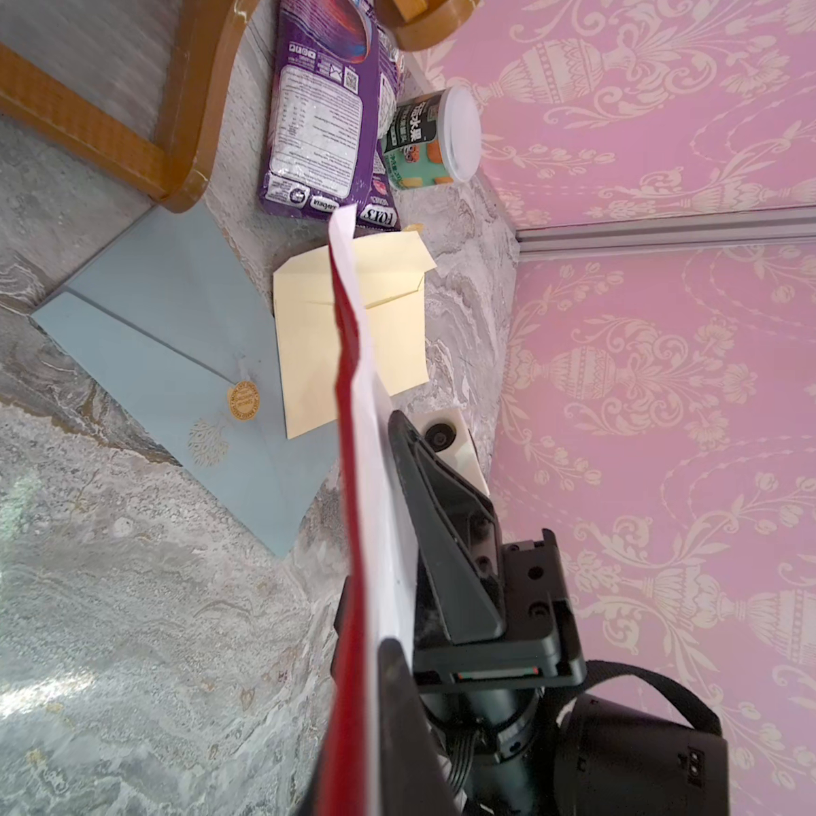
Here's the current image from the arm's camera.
Compared with the light blue envelope at pixel x=162, y=318, the cream envelope at pixel x=393, y=262 sits to the right in the photo.
From the purple bag at pixel x=334, y=69, the spot where the light blue envelope at pixel x=162, y=318 is lies, in the camera's frame, 9.0 cm to the left, 16.1 cm down and 5.0 cm back.
To reach the small cup, the light blue envelope at pixel x=162, y=318 would have to move horizontally in the image, toward the right.
The answer for where the small cup is vertically in the image relative to the cream envelope at pixel x=393, y=262 is up.
the light blue envelope at pixel x=162, y=318 is the destination; in depth from the camera, the cream envelope at pixel x=393, y=262 goes closer
toward the small cup, the camera-relative depth direction for the light blue envelope at pixel x=162, y=318: farther
